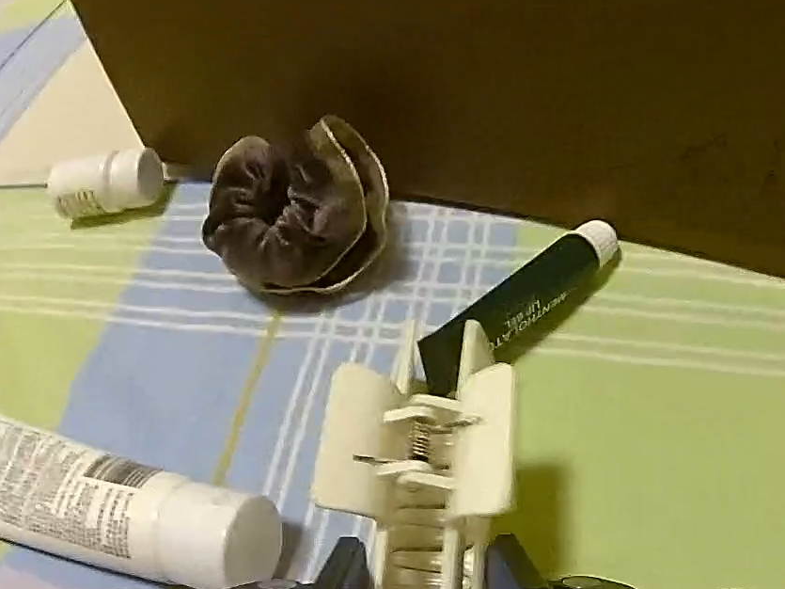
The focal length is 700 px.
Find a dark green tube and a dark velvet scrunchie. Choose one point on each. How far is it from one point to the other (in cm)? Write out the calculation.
Dark green tube: at (529, 298), depth: about 19.8 cm
Dark velvet scrunchie: at (294, 223), depth: about 20.8 cm
Gap in the image plane: about 7.3 cm
Depth gap = 20.8 - 19.8 = 1.0 cm
Straight-line distance = sqrt(gap in the image plane^2 + depth gap^2) = sqrt(7.3^2 + 1.0^2) = 7.4 cm
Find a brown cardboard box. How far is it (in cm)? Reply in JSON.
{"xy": [609, 110], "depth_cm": 18.0}
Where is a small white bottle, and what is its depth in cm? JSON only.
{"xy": [106, 183], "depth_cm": 25.9}
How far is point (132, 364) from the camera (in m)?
0.228
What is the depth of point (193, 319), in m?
0.235
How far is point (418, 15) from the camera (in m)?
0.175
